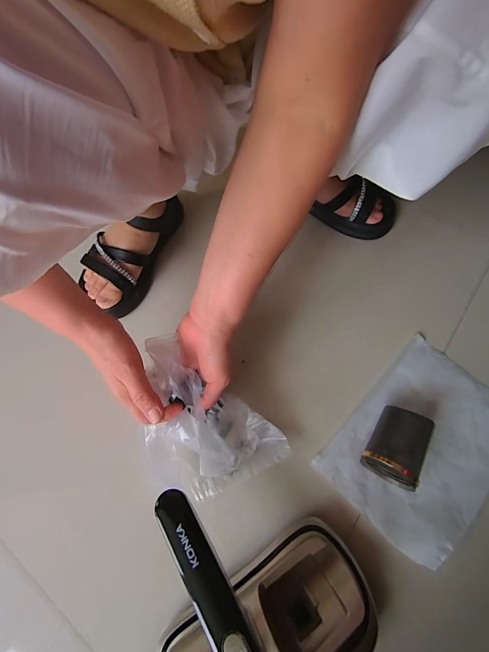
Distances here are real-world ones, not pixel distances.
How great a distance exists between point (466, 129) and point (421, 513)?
1.341 ft

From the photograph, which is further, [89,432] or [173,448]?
[89,432]

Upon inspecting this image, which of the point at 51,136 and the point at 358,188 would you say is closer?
the point at 51,136

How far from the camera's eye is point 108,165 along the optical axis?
0.169m

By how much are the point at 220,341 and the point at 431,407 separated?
0.317m

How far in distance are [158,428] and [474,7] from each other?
0.425 m

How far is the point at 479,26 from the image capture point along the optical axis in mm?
174

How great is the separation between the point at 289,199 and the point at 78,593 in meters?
0.489

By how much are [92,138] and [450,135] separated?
0.252m

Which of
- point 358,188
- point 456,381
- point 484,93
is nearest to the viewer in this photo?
point 484,93

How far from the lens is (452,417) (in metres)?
0.405

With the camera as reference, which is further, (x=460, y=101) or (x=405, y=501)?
(x=405, y=501)

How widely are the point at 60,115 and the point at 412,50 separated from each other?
214 mm

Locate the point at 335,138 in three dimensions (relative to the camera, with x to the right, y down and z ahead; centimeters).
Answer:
(7.3, -15.0, 23.7)

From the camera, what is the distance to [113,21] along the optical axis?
0.154 m

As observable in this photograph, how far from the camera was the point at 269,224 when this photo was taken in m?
0.262

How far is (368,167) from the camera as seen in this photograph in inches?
12.08

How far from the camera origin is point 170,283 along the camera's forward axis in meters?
0.529

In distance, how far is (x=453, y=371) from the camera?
1.419 feet

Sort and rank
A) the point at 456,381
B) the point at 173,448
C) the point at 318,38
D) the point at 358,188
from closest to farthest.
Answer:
the point at 318,38, the point at 173,448, the point at 456,381, the point at 358,188

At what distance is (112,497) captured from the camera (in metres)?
0.406

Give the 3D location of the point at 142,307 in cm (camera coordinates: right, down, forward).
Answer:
(-17.1, -3.1, 50.1)

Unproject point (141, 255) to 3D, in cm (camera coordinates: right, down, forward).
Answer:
(-15.9, -11.0, 46.1)
